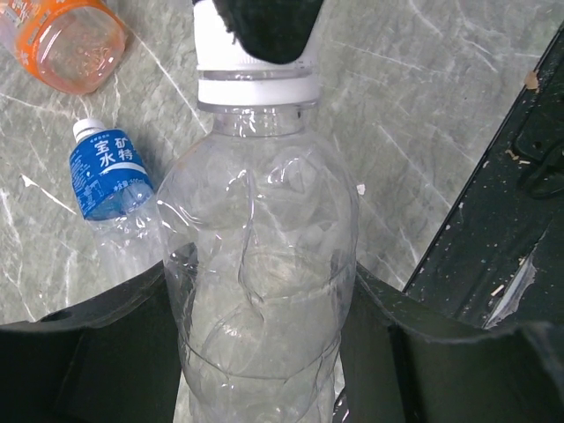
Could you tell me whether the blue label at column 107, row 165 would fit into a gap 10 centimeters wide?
Yes.
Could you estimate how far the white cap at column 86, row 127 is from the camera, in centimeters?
It's about 33.8 centimeters away.
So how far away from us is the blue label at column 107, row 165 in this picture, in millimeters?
Its depth is about 312 millimeters.
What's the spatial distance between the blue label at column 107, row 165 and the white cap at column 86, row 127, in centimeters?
The distance is about 5.9 centimeters.
